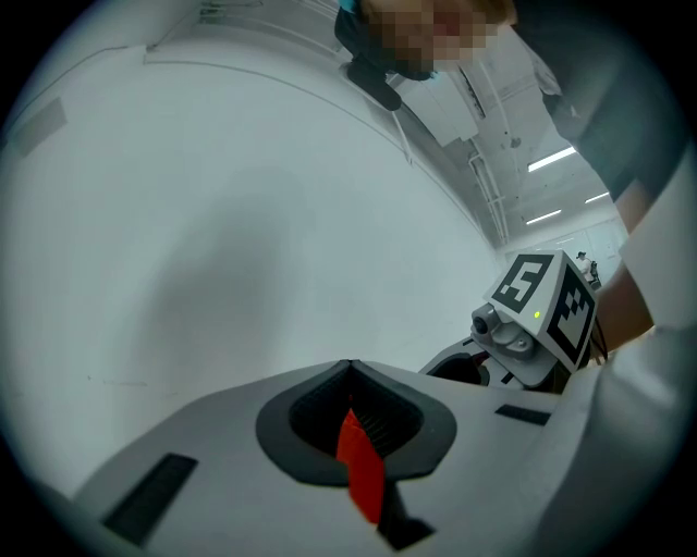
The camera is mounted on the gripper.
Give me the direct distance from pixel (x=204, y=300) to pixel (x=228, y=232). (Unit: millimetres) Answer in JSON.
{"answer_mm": 139}
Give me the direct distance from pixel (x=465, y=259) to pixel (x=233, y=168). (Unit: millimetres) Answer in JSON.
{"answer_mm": 1594}
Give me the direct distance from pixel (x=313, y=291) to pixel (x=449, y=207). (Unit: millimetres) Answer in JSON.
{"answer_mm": 1599}
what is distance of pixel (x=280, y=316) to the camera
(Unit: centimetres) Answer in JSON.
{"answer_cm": 30.5}
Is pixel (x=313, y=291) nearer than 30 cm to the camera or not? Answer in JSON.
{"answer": false}
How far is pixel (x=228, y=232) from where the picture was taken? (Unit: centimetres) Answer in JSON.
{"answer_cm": 27.5}
